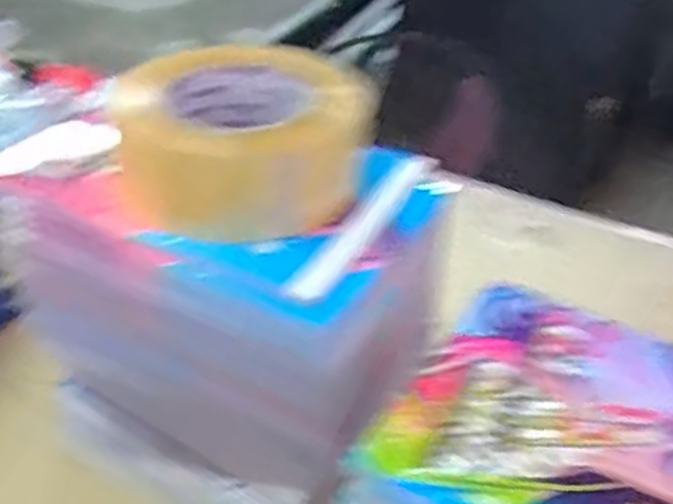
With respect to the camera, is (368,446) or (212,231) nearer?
(368,446)

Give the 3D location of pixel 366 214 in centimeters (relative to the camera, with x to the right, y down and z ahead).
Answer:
(1.5, -2.0, 45.4)

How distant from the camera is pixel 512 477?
33.1 centimetres

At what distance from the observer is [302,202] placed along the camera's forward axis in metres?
0.43

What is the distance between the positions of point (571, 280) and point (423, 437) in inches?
22.94

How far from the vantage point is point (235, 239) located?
16.84 inches

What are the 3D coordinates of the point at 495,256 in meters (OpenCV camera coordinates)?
(0.163, 0.005, 0.889)

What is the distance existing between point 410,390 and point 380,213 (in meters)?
0.12

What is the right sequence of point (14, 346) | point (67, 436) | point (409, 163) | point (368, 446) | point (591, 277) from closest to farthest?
point (368, 446)
point (409, 163)
point (67, 436)
point (14, 346)
point (591, 277)

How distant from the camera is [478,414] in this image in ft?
1.17

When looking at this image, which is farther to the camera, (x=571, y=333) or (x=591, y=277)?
(x=591, y=277)

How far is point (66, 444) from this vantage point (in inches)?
22.74

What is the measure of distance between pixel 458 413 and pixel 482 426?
0.01 metres

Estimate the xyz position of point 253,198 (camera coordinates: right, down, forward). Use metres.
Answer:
(-0.042, -0.026, 0.426)

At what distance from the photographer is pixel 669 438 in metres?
0.35

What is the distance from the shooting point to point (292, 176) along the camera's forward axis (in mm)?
431

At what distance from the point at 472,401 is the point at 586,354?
6.6 centimetres

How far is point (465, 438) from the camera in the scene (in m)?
0.35

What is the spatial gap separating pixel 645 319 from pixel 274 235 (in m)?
0.55

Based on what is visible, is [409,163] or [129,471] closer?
[409,163]

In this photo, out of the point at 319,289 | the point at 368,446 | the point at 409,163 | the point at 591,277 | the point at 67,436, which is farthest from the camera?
the point at 591,277

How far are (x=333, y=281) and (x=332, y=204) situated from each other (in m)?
0.05

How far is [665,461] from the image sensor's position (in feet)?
1.13
